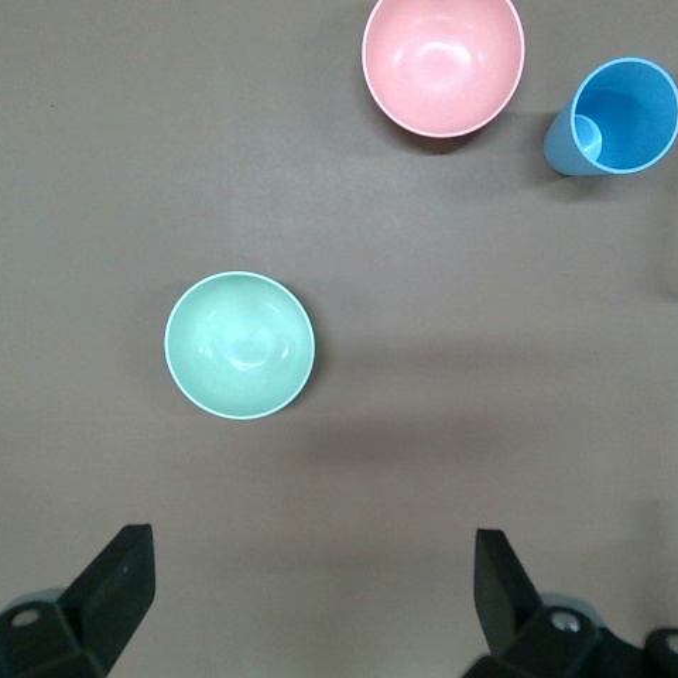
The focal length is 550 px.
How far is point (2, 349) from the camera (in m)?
0.548
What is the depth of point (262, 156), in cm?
51.6
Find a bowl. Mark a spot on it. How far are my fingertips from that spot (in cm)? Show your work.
Where the fingertips would meet: at (319, 540), depth ~ 16.4 cm
Bowl: at (240, 332), depth ~ 53.2 cm
Forward = object depth - fingertip depth = 53.2 - 16.4 = 36.8 cm
Right of the fingertips ~ -10.0 cm
Down from the fingertips ~ -6.8 cm
Distance = sqrt(forward**2 + right**2 + down**2) = sqrt(36.8**2 + (-10.0)**2 + (-6.8)**2) = 38.7 cm
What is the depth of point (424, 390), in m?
0.548
